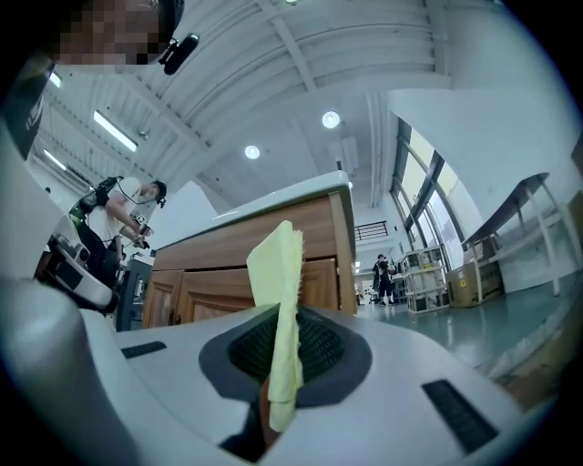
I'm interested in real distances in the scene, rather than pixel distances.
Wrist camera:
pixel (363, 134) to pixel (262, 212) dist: 5.18 meters.
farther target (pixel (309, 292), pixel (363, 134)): Pixel (363, 134).
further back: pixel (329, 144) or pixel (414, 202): Pixel (329, 144).
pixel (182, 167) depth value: 2.24 meters.
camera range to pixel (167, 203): 2.51 meters.
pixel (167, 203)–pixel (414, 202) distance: 6.47 meters.
